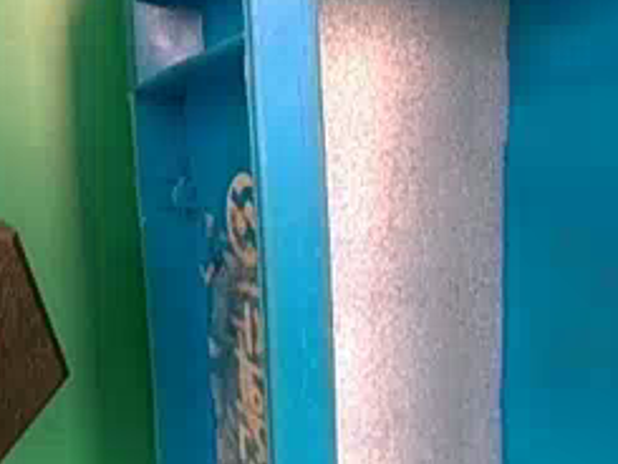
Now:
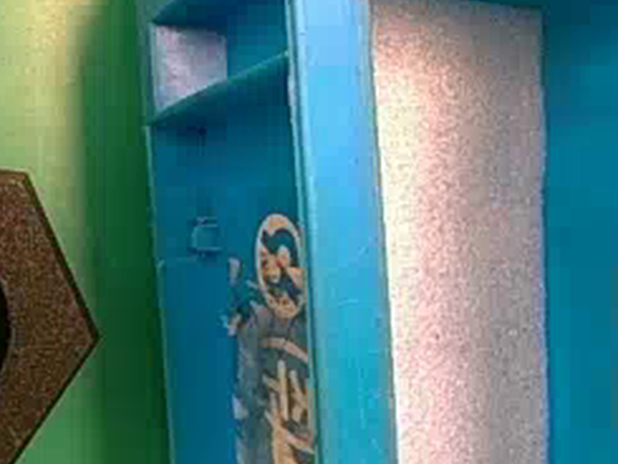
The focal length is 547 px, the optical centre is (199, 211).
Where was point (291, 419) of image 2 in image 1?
[254, 352]
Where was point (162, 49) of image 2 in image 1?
[145, 23]
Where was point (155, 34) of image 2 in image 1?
[138, 8]
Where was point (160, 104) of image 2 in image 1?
[142, 74]
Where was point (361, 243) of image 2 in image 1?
[306, 198]
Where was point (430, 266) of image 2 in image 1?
[393, 224]
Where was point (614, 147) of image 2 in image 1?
[568, 116]
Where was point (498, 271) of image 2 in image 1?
[458, 230]
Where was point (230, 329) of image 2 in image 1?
[206, 277]
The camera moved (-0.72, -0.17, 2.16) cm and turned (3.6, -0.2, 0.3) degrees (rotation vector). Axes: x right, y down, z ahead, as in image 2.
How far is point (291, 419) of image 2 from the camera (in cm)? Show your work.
In image 1: (254, 352)
Lens distortion: small
With the camera's turn undone = (254, 352) rotated by (-3.6, 0.2, -0.3) degrees = (258, 389)
Parallax in x = 258 - 291 = -33 px
Pixels from centre = 258 - 199 = 59 px
Depth = (focal length · move right - pixels from centre · move ahead) / parallax = (547 · (-0.72) - 59 · 2.16) / (-33) = (-393.84 - 127.44) / (-33) = -521.28 / (-33) = 15.8 cm
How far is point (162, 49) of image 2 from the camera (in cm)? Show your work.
In image 1: (145, 23)
Lens distortion: small
With the camera's turn undone = (145, 23) rotated by (-3.6, 0.2, -0.3) degrees = (147, 61)
Parallax in x = 147 - 162 = -15 px
Pixels from centre = 147 - 199 = -52 px
Depth = (focal length · move right - pixels from centre · move ahead) / parallax = (547 · (-0.72) - (-52) · 2.16) / (-15) = (-393.84 - (-112.32)) / (-15) = -281.52 / (-15) = 18.8 cm
